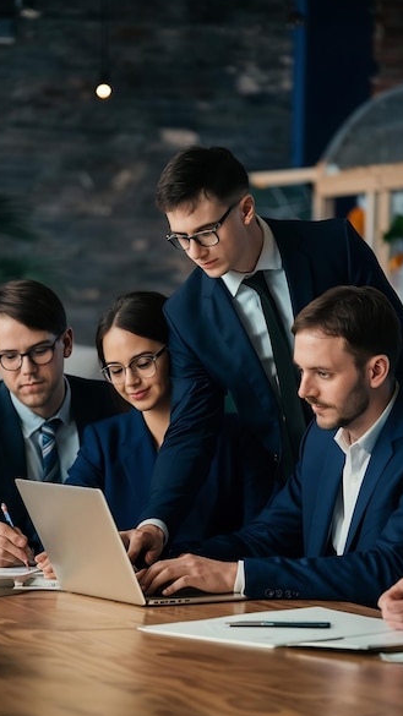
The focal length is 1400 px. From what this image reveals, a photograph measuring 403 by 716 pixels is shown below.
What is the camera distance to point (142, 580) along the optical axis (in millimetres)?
2651

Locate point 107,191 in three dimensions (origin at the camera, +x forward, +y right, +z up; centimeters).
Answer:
(1009, -68, 121)

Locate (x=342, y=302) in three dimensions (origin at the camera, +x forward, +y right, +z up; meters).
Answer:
(2.88, 0.29, 0.11)

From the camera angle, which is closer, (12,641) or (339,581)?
(12,641)

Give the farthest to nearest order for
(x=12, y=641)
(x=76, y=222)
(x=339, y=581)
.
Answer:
(x=76, y=222) > (x=339, y=581) > (x=12, y=641)

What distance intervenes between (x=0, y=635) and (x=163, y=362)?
1396 millimetres

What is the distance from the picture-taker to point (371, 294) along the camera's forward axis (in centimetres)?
292

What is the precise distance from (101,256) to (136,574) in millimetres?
7520

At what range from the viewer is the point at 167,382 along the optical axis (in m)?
3.58

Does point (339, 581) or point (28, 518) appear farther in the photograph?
point (28, 518)

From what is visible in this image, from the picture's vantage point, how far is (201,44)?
1014cm

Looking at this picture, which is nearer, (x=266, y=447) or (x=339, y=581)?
(x=339, y=581)

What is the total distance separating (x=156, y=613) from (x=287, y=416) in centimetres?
105

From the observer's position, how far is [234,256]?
3208 millimetres

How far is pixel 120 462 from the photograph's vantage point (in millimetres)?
3570

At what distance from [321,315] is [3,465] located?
1.24 m

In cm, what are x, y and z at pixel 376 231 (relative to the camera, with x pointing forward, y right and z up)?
(831, 104, 75)

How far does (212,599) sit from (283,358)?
91cm

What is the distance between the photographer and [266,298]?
3.37 meters

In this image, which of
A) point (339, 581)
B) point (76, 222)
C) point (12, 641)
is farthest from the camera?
point (76, 222)

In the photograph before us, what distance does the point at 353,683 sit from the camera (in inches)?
73.9

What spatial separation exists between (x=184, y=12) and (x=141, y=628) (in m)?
8.36

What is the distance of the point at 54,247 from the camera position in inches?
393
